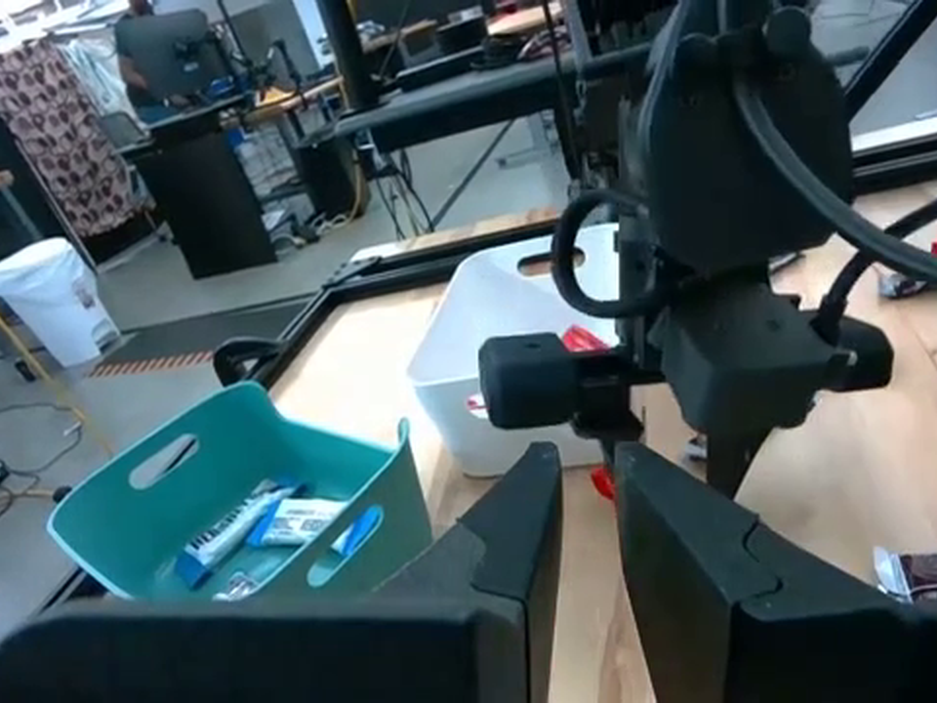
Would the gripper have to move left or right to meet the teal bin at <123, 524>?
left

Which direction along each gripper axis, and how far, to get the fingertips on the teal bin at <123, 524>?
26.6 centimeters left, 17.7 centimeters down and 23.6 centimeters forward.

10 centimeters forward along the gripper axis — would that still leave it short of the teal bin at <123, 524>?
Yes.

